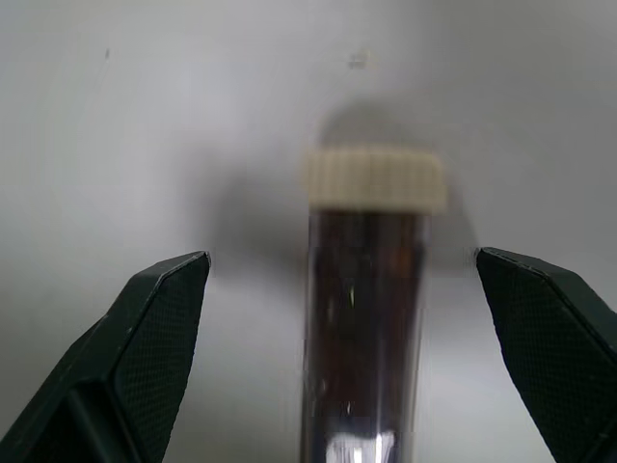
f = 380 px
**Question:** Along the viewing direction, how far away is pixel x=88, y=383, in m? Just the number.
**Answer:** 0.055

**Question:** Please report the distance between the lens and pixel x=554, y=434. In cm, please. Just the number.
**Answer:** 6.8

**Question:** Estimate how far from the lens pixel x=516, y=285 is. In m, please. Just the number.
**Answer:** 0.080

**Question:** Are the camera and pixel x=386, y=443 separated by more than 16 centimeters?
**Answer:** no

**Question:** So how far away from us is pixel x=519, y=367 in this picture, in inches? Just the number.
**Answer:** 3.1

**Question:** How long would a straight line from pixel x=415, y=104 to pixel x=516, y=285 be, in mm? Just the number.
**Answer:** 50

